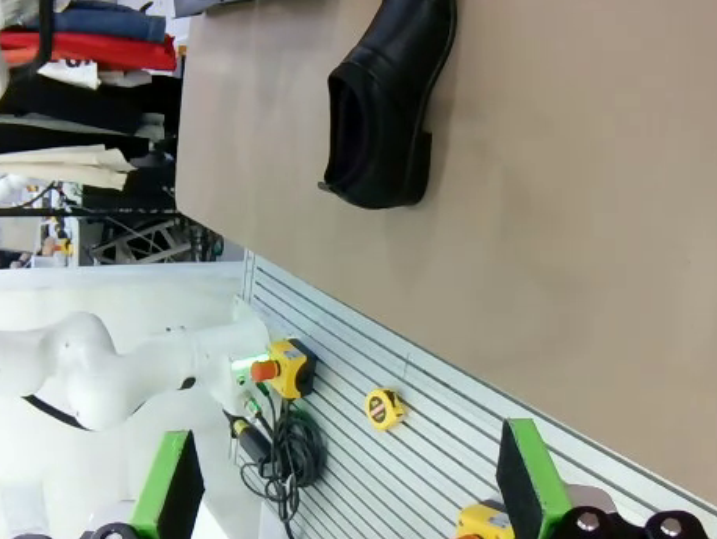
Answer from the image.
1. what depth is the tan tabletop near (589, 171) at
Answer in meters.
0.406 m.
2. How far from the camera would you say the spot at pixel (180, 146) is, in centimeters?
108.2 cm.
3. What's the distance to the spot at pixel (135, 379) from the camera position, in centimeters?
90.3 cm.
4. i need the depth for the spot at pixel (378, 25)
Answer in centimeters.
49.5 cm.
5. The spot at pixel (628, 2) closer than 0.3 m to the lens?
No.
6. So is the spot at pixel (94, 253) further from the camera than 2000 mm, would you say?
Yes.
